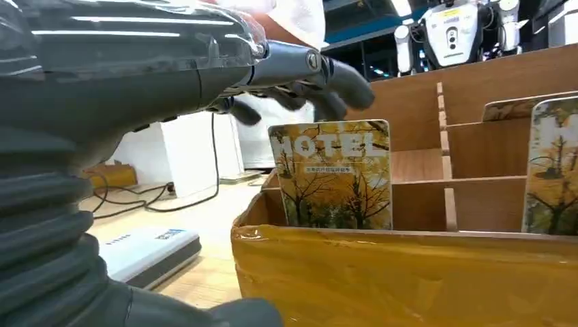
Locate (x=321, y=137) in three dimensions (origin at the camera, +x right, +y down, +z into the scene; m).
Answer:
(0.014, -0.012, 0.126)

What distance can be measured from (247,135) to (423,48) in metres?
1.75

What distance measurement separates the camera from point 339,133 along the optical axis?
123 millimetres

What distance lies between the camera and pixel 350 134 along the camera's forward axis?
0.12m

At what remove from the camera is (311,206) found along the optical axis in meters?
0.14

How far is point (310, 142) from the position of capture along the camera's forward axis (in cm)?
12.9

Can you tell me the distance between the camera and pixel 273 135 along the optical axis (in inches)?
5.23

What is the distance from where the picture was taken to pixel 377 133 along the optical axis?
0.390ft

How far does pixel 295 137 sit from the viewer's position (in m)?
0.13

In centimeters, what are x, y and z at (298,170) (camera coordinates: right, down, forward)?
(0.5, 0.2, 13.6)

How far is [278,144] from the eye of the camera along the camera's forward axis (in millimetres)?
134

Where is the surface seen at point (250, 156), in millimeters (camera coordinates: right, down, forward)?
(-96, -23, 758)

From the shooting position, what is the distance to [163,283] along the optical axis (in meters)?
0.24
